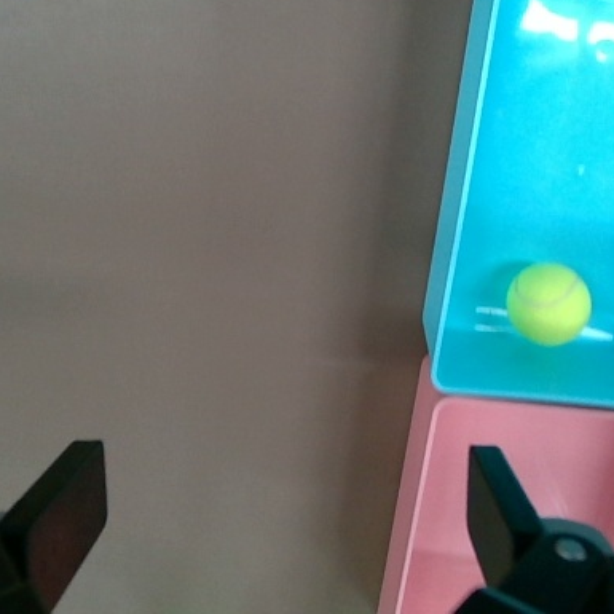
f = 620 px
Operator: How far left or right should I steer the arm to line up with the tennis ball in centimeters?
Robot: 18.3cm to the right
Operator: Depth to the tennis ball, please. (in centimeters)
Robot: 48.0cm
